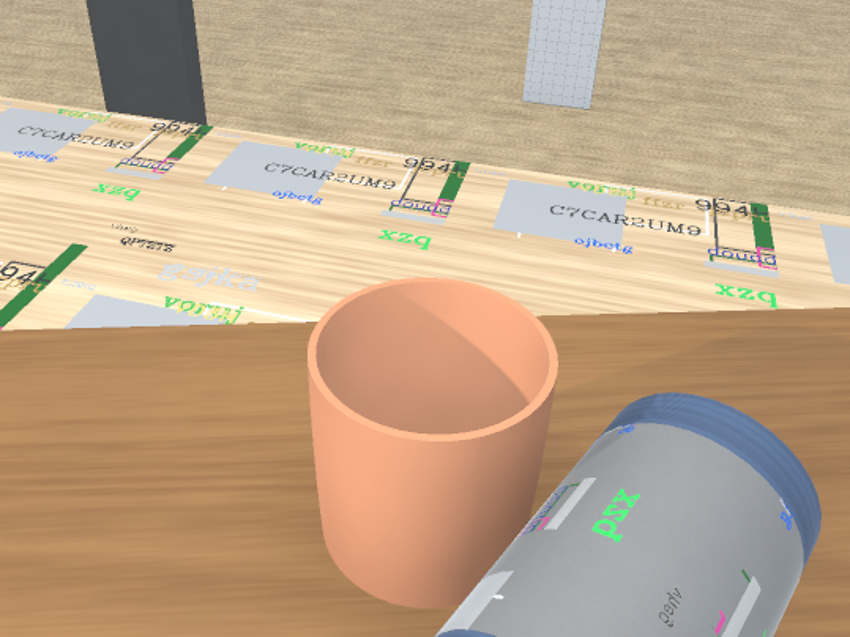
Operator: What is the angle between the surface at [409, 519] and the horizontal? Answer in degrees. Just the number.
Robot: 89
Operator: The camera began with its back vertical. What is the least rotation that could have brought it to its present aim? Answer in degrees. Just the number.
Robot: 38
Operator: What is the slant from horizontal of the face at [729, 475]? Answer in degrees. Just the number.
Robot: 15
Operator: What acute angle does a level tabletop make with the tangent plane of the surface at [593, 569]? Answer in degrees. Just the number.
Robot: 8
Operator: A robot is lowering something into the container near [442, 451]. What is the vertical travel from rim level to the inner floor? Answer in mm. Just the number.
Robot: 65
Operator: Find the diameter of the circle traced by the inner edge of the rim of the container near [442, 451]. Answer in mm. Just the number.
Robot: 62
